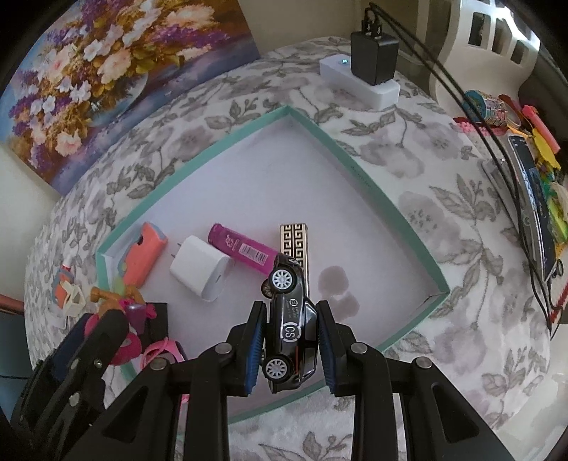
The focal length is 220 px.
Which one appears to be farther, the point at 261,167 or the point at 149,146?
the point at 149,146

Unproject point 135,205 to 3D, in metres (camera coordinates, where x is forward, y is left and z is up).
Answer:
(0.234, 0.203, 0.058)

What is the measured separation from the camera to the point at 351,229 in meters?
0.175

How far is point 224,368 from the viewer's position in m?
0.070

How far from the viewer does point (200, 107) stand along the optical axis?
267mm

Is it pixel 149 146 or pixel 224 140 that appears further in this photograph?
pixel 149 146

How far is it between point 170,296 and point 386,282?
19.7 centimetres

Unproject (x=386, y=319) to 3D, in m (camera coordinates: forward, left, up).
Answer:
(0.152, -0.077, -0.054)

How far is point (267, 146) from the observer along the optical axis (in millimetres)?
212

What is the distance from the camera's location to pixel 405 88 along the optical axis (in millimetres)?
215

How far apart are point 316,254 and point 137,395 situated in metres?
0.153

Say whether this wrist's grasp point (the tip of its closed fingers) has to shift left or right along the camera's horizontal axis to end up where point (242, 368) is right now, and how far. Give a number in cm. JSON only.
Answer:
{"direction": "left", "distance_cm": 1.8}

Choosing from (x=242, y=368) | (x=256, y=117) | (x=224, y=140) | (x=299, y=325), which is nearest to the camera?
(x=242, y=368)

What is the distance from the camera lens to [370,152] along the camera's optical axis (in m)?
0.194

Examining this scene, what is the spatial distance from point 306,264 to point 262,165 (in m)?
0.113

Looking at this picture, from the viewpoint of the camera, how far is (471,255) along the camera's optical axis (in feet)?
0.492

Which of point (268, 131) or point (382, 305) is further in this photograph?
point (268, 131)

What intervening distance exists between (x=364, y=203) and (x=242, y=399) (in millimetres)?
201

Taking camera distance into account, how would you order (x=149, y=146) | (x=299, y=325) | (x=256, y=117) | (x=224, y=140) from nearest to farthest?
(x=299, y=325) → (x=224, y=140) → (x=256, y=117) → (x=149, y=146)

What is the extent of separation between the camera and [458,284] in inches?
5.77

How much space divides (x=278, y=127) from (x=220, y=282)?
169 millimetres

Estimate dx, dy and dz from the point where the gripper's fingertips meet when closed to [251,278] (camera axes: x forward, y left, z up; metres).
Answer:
(0.050, 0.032, 0.013)

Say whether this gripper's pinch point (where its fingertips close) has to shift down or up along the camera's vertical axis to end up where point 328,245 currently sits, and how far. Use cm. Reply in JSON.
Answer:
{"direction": "up", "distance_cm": 4.0}

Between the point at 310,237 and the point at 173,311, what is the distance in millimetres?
147

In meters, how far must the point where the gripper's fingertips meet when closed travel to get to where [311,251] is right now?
0.061

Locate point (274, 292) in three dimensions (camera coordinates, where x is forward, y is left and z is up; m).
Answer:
(0.102, 0.006, -0.020)

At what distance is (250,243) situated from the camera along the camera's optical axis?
166 mm
